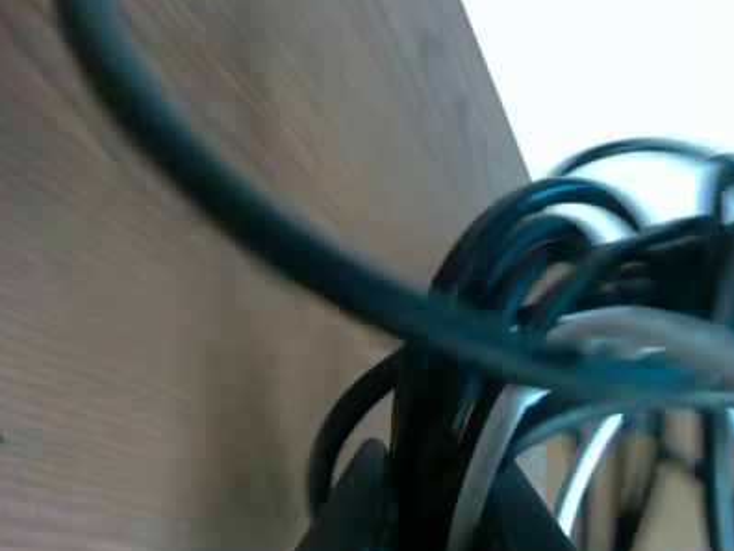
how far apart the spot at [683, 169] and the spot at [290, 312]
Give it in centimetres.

52.7

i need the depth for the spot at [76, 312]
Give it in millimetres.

276

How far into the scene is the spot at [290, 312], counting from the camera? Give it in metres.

0.397

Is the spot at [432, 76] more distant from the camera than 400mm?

Yes

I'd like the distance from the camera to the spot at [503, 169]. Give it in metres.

0.703

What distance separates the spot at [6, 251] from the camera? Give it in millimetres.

248

